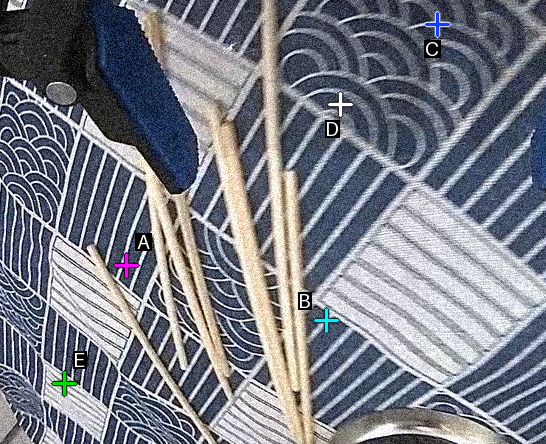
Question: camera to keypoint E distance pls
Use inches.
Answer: 13.6 inches

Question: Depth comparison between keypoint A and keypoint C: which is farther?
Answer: Keypoint A

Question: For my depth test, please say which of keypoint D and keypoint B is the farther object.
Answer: Keypoint B

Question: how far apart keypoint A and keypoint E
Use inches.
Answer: 7.0 inches

